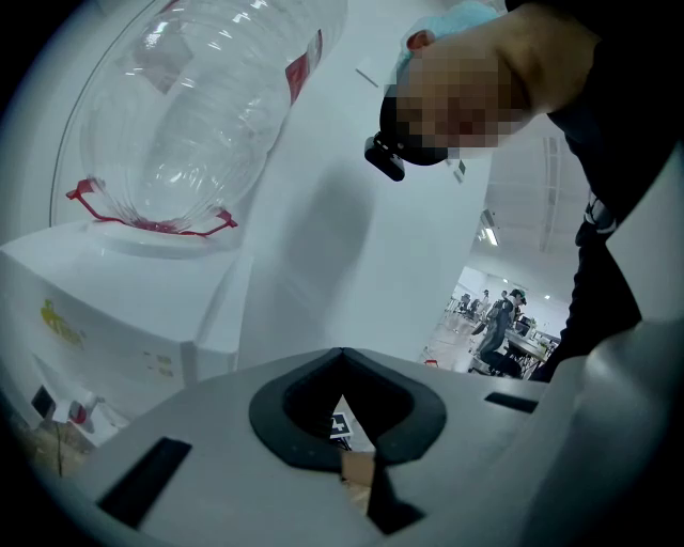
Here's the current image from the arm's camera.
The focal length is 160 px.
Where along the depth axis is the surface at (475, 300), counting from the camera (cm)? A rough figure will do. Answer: 396cm.
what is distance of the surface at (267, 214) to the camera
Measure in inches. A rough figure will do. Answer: 12in.
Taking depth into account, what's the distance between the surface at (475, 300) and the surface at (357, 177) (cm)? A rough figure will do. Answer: 545cm.
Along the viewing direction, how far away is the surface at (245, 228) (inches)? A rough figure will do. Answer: 12in.
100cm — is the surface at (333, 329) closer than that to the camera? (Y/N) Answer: Y.
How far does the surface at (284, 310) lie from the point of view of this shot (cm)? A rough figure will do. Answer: 40cm.
